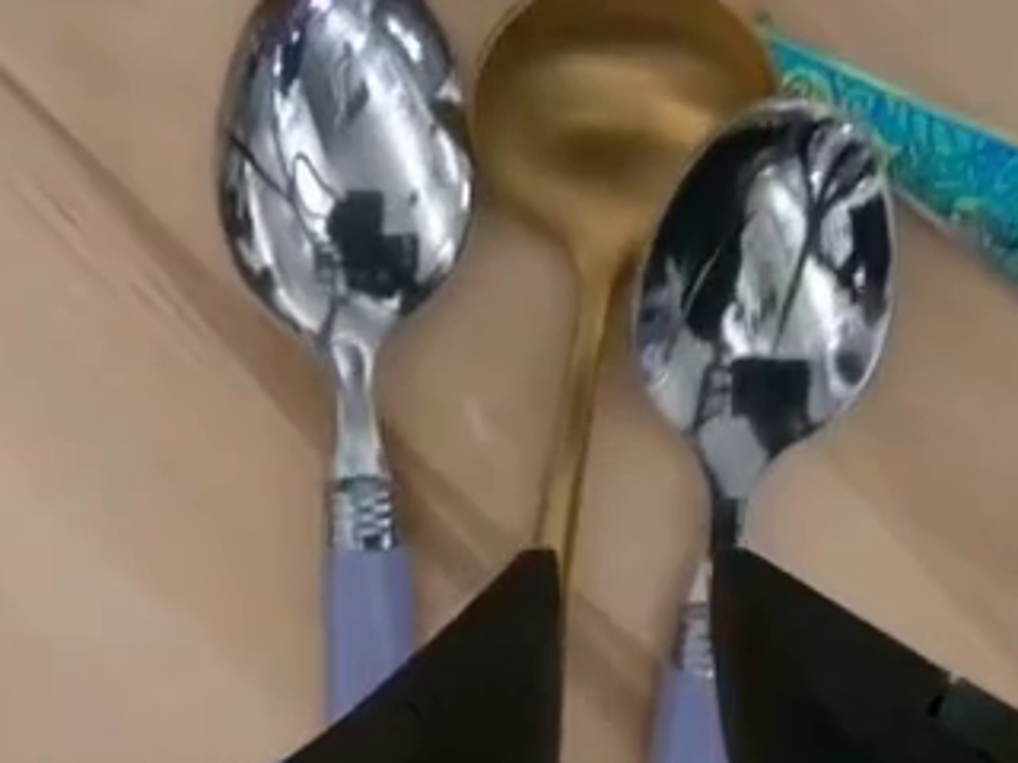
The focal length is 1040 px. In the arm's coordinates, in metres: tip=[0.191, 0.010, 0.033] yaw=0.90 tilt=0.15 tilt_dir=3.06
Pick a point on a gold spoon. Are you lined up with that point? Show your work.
Gold spoon: pixel (609, 68)
Where the gripper would land: (649, 470)
Offset right in the picture: about -0.006 m
Offset up in the picture: about 0.055 m
Picture right, in the arm's axes = (cos(yaw), sin(yaw)) = (cos(0.90), sin(0.90)) = (0.622, 0.783)
Picture up, in the arm's axes = (-sin(yaw), cos(yaw)) = (-0.783, 0.622)
Move = offset right * picture right + offset up * picture up = -0.006 * (0.622, 0.783) + 0.055 * (-0.783, 0.622) = (-0.047, 0.030) m
Target = tip + move = (0.191, 0.010) + (-0.047, 0.030) = (0.144, 0.040) m
Distance to move = sqrt((-0.047)^2 + 0.030^2) = 0.056 m
Lined up (within 0.02 m)? 0.056 >= 0.02, so no
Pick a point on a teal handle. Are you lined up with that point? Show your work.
Teal handle: pixel (940, 151)
Where the gripper would land: (649, 470)
Offset right in the picture: about 0.037 m
Offset up in the picture: about 0.046 m
Picture right, in the arm's axes = (cos(yaw), sin(yaw)) = (cos(0.90), sin(0.90)) = (0.622, 0.783)
Picture up, in the arm's axes = (-sin(yaw), cos(yaw)) = (-0.783, 0.622)
Move = offset right * picture right + offset up * picture up = 0.037 * (0.622, 0.783) + 0.046 * (-0.783, 0.622) = (-0.013, 0.058) m
Target = tip + move = (0.191, 0.010) + (-0.013, 0.058) = (0.178, 0.068) m
Distance to move = sqrt((-0.013)^2 + 0.058^2) = 0.059 m
Lined up (within 0.02 m)? 0.059 >= 0.02, so no
